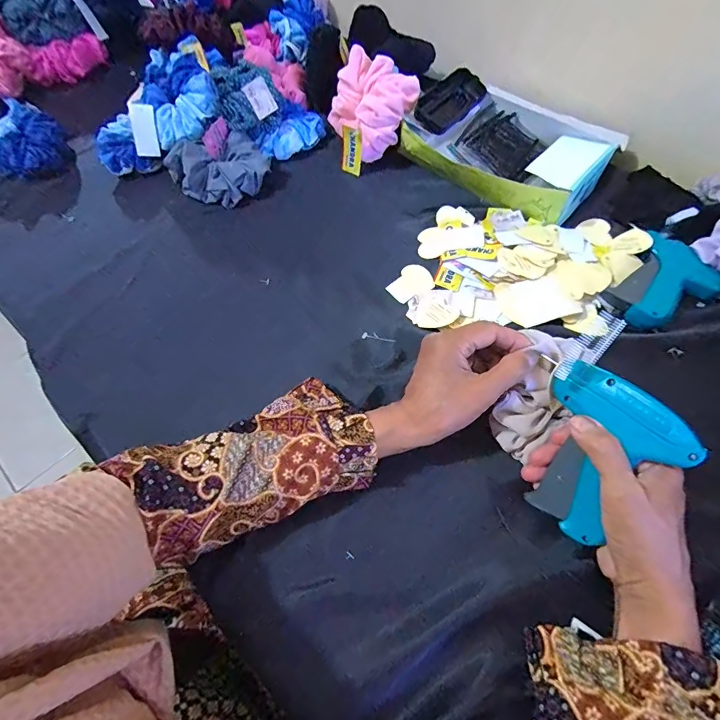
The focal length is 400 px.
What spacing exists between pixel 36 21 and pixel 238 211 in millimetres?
507

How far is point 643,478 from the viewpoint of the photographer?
0.905 feet

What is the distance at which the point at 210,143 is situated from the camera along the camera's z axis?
506mm

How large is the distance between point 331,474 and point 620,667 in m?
0.218

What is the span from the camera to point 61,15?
0.647m

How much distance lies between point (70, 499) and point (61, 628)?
0.070 meters

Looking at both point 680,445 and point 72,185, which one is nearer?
point 680,445

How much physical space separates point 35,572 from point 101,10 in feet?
2.862

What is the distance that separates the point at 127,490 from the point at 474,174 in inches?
19.01

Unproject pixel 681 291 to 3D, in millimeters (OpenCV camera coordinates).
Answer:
(340, -72, 420)

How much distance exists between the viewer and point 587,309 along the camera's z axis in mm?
423

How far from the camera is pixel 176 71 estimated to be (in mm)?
532

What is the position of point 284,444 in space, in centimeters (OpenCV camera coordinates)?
(-5.8, 6.5, 30.4)

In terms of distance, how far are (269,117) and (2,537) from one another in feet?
1.745

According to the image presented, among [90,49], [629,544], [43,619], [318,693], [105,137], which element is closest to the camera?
[43,619]

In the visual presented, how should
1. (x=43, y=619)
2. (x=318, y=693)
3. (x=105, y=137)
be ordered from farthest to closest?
(x=105, y=137), (x=318, y=693), (x=43, y=619)

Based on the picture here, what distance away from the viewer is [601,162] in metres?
0.472

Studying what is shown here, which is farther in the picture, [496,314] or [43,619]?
[496,314]

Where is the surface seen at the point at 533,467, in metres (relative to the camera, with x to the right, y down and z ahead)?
(0.144, 0.089, 0.329)

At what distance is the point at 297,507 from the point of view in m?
0.310

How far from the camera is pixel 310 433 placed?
1.007 ft

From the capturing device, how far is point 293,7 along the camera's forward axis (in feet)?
2.094

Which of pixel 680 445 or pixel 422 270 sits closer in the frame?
pixel 680 445
